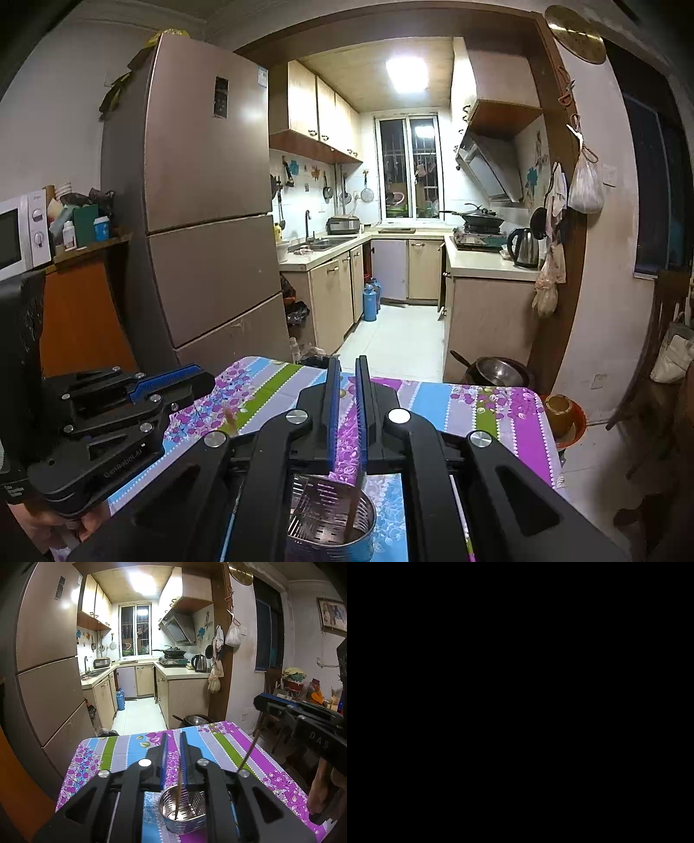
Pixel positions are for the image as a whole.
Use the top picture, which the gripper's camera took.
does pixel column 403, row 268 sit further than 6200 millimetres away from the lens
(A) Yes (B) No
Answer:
(B)
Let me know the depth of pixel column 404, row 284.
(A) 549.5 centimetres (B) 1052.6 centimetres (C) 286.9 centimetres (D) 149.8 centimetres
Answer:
(C)
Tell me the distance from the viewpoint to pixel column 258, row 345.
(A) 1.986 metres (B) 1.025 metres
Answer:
(B)
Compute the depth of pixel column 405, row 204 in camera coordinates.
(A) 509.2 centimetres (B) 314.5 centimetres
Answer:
(B)
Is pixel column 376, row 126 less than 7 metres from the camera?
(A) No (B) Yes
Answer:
(B)
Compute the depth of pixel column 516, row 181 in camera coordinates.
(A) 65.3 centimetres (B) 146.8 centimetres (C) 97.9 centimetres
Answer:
(B)
